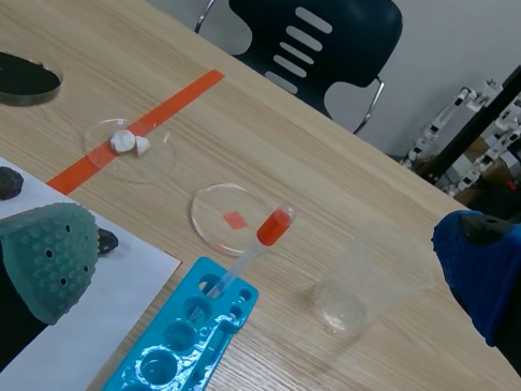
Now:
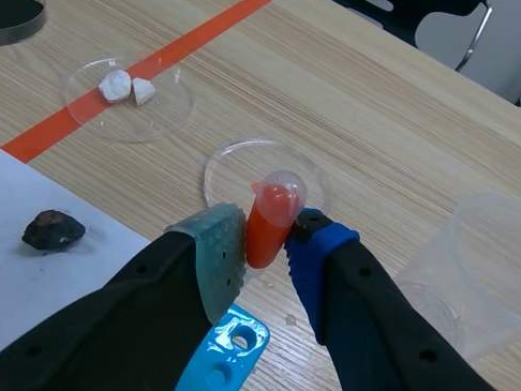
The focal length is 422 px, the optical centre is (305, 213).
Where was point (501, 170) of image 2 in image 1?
[389, 209]
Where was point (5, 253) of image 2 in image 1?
hidden
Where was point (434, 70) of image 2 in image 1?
[343, 136]
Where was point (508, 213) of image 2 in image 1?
[390, 232]
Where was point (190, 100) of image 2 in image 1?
[174, 153]
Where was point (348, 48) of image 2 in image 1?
[282, 117]
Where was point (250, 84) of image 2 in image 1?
[214, 142]
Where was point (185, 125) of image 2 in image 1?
[173, 172]
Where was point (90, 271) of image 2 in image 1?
[123, 270]
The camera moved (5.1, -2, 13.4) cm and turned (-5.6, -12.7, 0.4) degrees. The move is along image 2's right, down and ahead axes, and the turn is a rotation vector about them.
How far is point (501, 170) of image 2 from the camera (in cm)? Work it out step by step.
Same point in image 1: (389, 209)
Lens distortion: small
Without the rotation = (389, 209) rotated by (5.6, 12.7, -0.4) degrees = (493, 165)
Shift in x = 493 - 501 = -8 px, too small to triangulate
Depth ≈ 39.9 cm
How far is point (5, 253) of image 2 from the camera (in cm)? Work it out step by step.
Same point in image 1: hidden, so can't triangulate
Depth ≈ 22.3 cm
